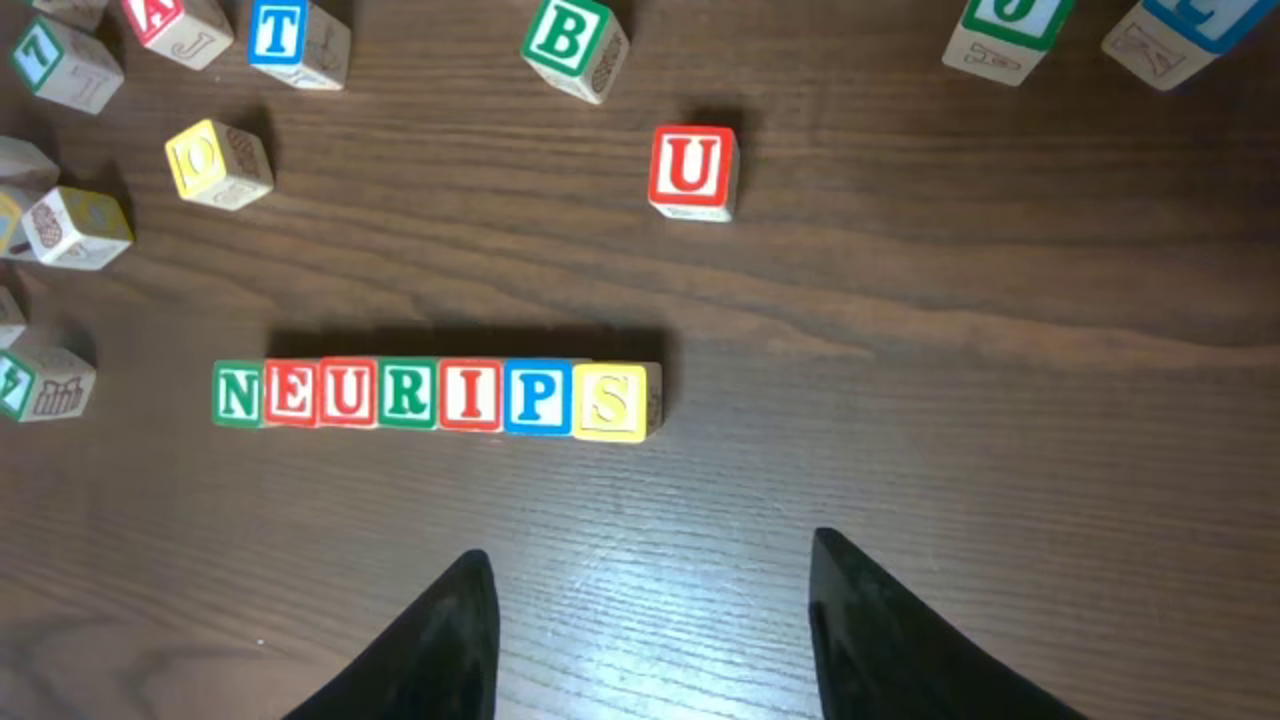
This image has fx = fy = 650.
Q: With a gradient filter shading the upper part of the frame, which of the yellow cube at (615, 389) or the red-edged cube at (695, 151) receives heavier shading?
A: The red-edged cube
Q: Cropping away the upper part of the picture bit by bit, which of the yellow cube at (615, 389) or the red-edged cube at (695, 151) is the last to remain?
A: The yellow cube
